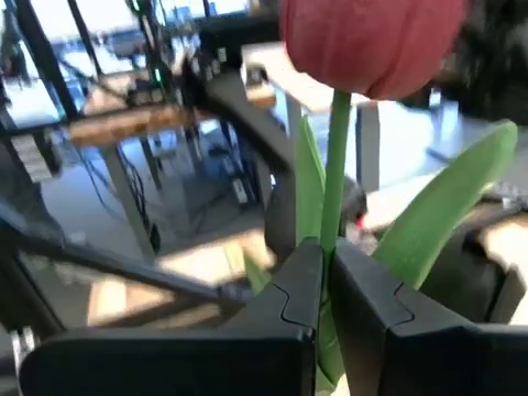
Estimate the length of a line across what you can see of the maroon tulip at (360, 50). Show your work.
Actual span ≈ 4.0 cm
Edge pixels: (286, 50), (450, 50)
Span in pixels = 450 - 286 = 164 px
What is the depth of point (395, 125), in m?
3.074
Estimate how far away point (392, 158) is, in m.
2.575
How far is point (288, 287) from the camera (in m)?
0.072
